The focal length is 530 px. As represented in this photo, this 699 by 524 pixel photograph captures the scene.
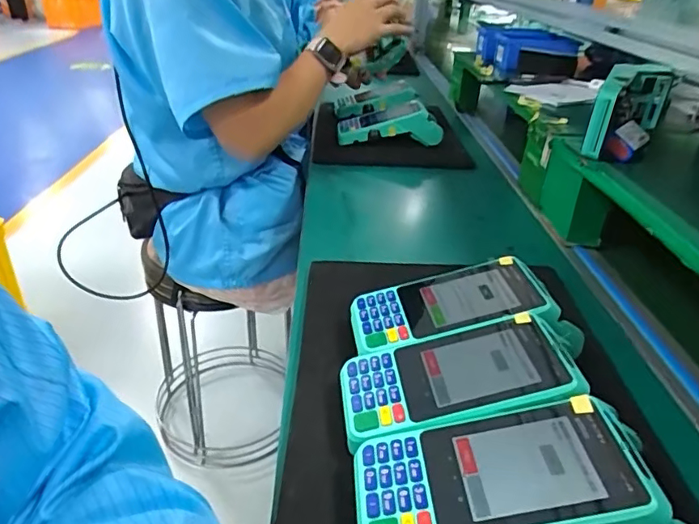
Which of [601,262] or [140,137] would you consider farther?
[140,137]

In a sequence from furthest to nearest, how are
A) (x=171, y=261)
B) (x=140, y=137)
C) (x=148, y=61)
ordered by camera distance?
(x=171, y=261) > (x=140, y=137) > (x=148, y=61)

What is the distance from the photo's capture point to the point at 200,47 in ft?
2.168

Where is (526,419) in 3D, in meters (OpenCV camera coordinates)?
(0.102, 0.091, 0.304)

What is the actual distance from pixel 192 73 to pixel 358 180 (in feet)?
0.898

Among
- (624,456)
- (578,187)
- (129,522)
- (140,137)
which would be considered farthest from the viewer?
(140,137)

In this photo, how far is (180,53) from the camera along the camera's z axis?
684 mm

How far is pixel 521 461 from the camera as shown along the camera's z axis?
28.2 centimetres

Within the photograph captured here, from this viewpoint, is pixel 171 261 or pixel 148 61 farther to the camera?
pixel 171 261

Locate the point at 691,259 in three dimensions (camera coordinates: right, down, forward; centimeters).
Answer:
(25.6, -0.2, 39.6)

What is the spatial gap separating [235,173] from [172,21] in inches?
9.71

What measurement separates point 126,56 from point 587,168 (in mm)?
629

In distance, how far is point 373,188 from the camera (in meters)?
0.778

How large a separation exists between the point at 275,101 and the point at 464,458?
730 millimetres

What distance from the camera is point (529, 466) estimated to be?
0.279 meters

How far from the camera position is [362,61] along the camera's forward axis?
93.0cm

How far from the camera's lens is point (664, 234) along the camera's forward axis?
0.422 meters

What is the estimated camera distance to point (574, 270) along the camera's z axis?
56.7cm

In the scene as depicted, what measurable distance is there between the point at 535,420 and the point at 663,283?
314 mm

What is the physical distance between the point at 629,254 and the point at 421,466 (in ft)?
1.304

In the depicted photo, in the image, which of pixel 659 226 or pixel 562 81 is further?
pixel 562 81

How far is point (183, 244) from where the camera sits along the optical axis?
0.909 m

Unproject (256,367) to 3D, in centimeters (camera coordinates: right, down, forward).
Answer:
(-27.6, 31.4, 157.4)
